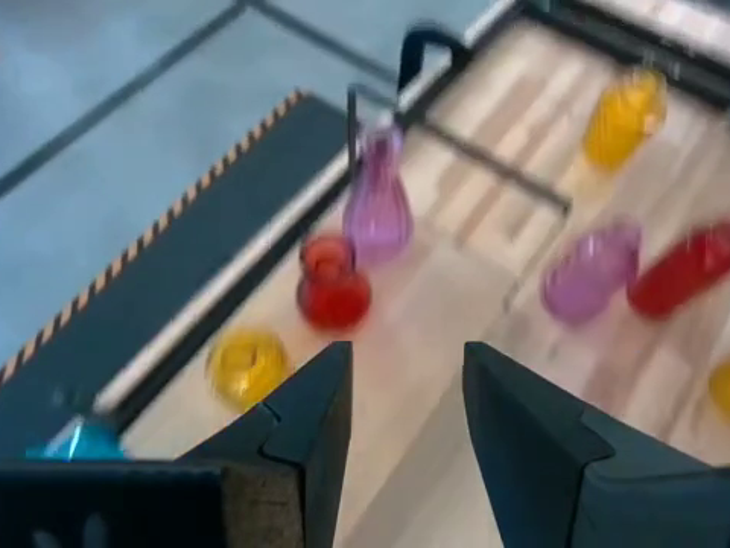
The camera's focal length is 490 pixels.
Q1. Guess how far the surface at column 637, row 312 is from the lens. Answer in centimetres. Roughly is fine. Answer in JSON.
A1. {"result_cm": 51}

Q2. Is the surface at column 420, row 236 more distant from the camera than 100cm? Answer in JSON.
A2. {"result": false}

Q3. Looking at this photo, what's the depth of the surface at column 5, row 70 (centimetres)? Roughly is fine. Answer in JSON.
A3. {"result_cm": 186}

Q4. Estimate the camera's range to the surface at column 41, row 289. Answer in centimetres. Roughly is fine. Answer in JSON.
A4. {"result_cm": 147}

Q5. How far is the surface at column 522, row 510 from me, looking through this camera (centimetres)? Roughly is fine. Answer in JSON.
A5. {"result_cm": 8}

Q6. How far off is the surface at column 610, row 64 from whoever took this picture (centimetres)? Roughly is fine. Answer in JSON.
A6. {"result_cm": 67}

